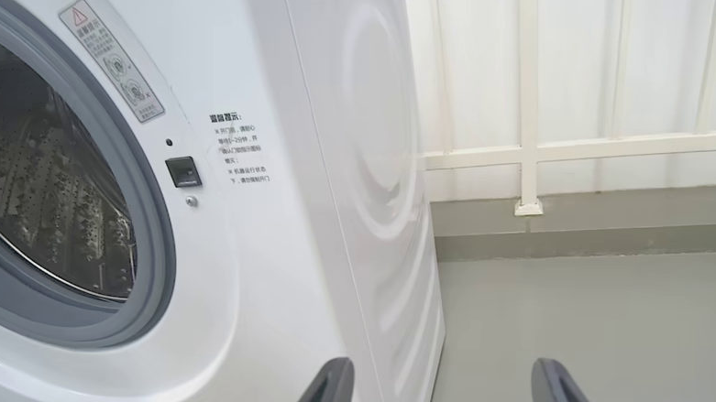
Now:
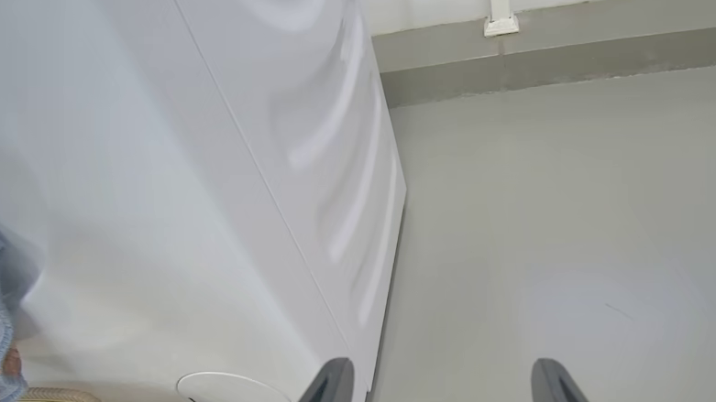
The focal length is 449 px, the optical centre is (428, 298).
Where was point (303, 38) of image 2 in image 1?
[397, 240]
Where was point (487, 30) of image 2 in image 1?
[517, 211]
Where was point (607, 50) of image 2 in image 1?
[615, 235]
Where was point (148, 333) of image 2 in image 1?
out of view
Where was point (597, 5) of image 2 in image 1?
[608, 196]
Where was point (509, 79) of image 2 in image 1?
[534, 249]
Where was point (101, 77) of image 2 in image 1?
[301, 282]
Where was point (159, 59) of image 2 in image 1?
[333, 273]
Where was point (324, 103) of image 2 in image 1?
[403, 279]
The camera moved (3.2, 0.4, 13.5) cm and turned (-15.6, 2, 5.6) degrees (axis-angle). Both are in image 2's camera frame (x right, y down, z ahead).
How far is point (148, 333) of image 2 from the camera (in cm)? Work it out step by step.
Match in image 1: out of view, so can't triangulate
Depth by eye ≈ 34.7 cm
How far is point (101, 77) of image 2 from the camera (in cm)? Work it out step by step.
Match in image 1: (301, 282)
Lens distortion: too large to triangulate
Depth by eye ≈ 19.6 cm
